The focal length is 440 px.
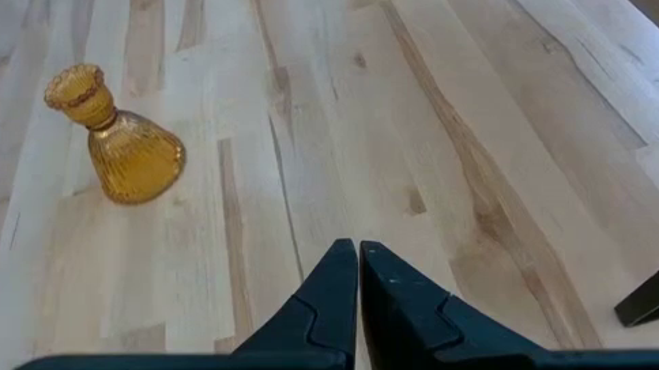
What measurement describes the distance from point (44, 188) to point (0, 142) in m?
0.091

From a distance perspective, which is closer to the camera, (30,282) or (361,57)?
(30,282)

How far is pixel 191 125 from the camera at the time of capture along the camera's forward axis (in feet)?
1.190

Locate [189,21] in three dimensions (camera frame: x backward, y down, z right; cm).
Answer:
(-44.8, -16.6, -14.1)

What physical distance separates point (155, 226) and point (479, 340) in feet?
0.947

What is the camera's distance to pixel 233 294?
0.272m

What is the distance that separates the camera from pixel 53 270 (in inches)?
12.06

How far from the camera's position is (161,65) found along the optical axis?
1.362 feet

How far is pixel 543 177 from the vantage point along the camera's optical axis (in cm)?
28.0

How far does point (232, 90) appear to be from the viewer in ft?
1.239

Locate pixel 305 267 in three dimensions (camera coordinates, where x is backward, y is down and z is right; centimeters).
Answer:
(-27.4, 5.1, -1.5)

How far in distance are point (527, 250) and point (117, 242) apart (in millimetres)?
269

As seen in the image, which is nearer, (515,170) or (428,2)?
(515,170)

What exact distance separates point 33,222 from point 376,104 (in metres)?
0.278

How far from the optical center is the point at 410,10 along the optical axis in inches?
15.56

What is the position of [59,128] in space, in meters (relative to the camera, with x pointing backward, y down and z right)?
(-0.391, -0.050, -0.241)

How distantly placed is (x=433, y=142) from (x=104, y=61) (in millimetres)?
334

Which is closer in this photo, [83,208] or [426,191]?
[426,191]

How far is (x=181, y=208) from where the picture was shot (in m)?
0.316

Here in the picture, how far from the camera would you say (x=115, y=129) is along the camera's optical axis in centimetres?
30.2

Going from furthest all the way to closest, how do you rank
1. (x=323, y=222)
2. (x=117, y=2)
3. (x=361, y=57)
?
(x=117, y=2) > (x=361, y=57) > (x=323, y=222)

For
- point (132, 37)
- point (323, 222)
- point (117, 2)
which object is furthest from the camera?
point (117, 2)

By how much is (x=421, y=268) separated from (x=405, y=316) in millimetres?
197
